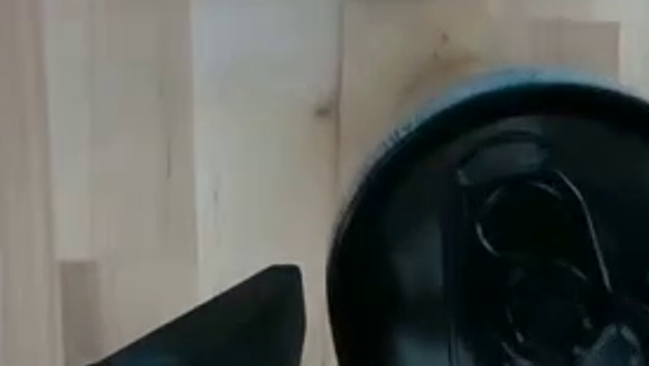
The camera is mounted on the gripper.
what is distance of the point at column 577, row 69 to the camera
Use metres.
0.232 metres
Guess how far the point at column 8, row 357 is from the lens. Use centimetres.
27.3 centimetres
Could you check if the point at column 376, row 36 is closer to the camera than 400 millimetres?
yes
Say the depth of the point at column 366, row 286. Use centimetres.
9.3 centimetres
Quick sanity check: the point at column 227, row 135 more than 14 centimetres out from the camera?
yes
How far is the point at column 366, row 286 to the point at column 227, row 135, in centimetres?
16.4 centimetres
